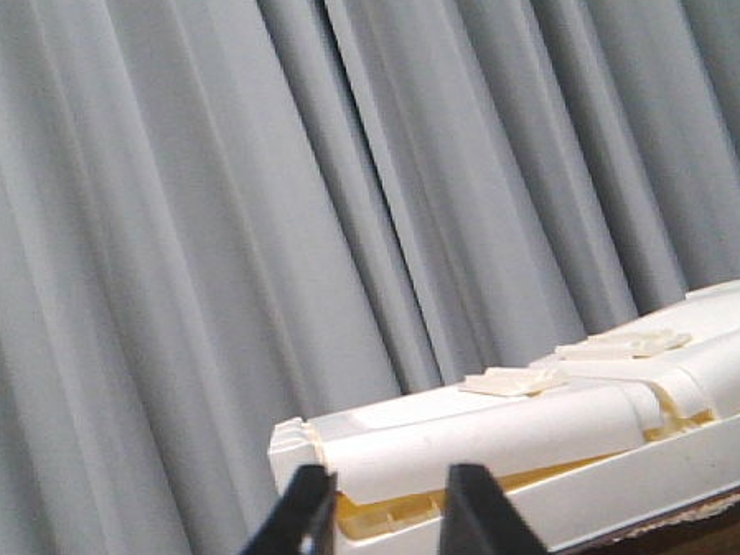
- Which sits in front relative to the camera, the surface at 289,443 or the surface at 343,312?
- the surface at 289,443
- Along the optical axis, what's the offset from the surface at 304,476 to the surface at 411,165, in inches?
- 30.8 inches
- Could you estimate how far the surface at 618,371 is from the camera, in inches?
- 15.6 inches
